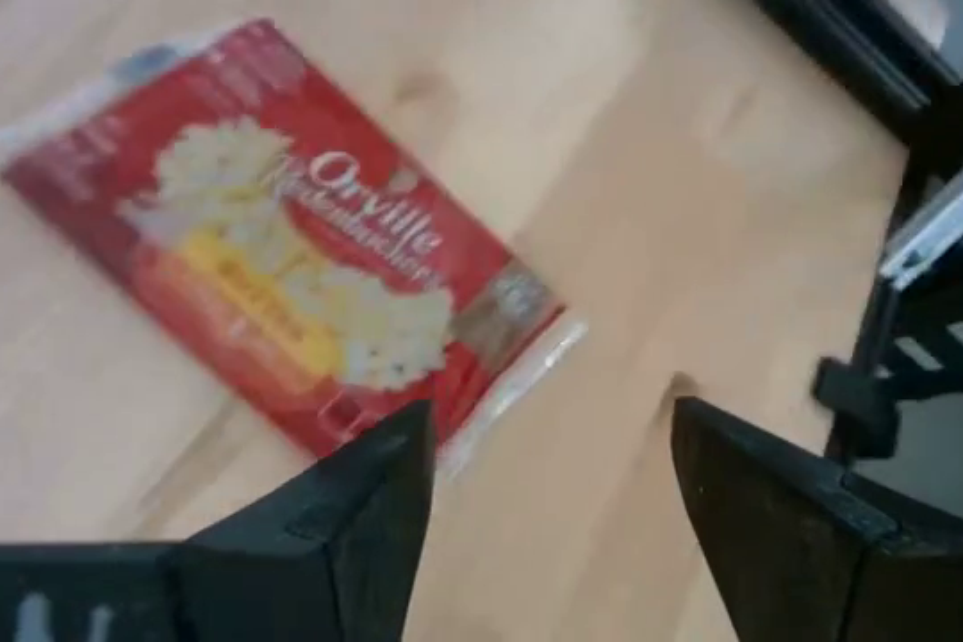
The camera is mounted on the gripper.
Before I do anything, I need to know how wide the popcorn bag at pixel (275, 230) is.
10.2 centimeters wide.
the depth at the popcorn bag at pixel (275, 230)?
Approximately 19.1 centimeters.
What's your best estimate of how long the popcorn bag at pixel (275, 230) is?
around 17.7 centimeters
